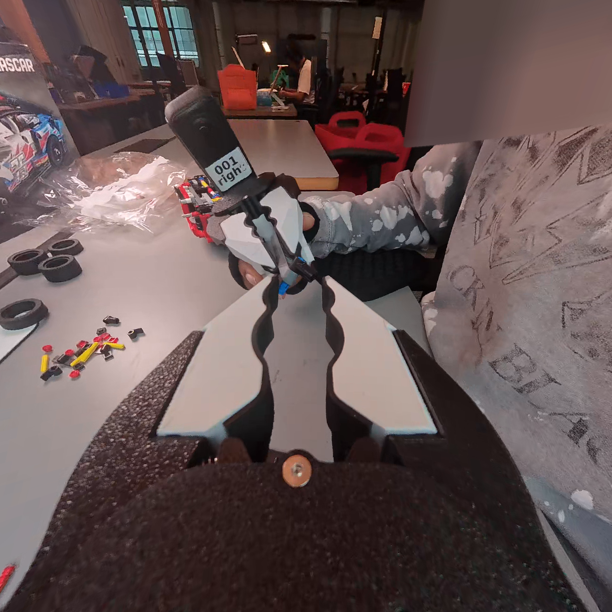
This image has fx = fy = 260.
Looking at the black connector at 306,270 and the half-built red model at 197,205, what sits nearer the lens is the black connector.
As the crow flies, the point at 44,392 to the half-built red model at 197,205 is 32 centimetres.
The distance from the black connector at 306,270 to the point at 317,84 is 419 centimetres.
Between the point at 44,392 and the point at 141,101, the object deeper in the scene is the point at 141,101.
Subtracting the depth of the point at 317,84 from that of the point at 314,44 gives 128 centimetres.
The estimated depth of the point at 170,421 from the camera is 6 centimetres.
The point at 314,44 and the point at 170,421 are 647 centimetres apart.
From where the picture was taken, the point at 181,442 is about 6 centimetres away.
